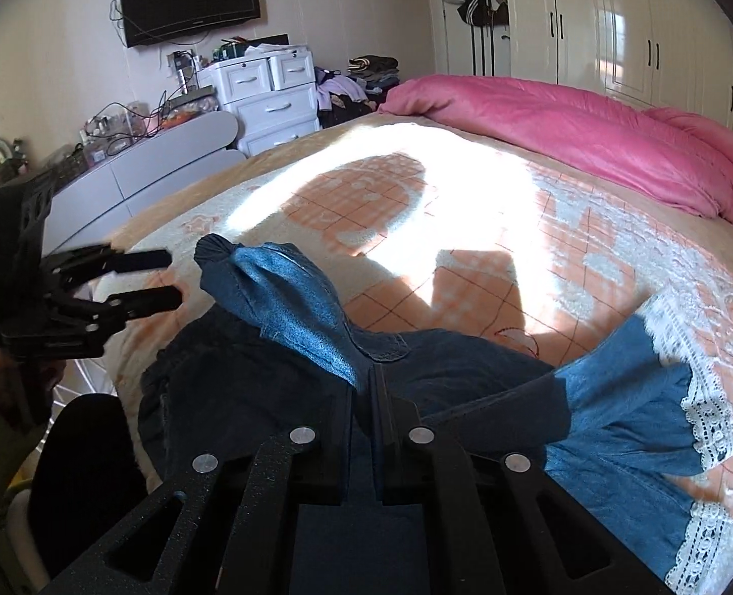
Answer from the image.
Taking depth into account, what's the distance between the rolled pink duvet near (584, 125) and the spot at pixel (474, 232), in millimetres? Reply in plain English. My estimate is 544 millimetres.
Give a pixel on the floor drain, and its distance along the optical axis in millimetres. I'd need a view that shows the floor drain, and this one doesn't.
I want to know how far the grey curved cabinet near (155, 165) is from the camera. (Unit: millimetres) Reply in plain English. Looks like 968 millimetres.
